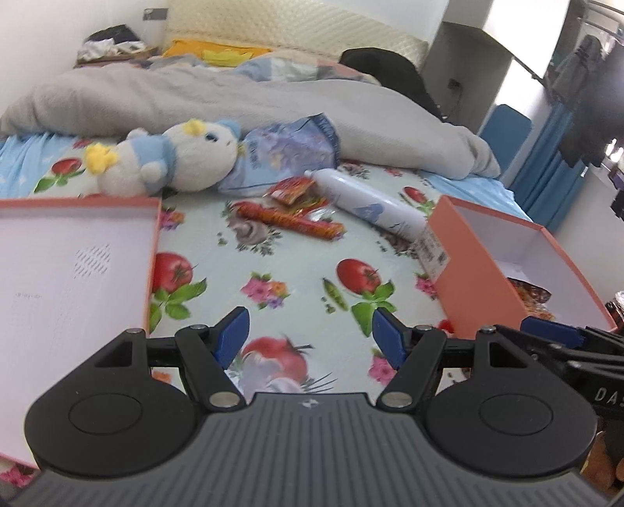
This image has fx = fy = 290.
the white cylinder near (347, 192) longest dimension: 23.5 centimetres
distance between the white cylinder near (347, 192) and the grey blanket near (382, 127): 36.8 centimetres
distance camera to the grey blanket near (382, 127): 74.9 centimetres
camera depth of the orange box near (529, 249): 53.9 centimetres
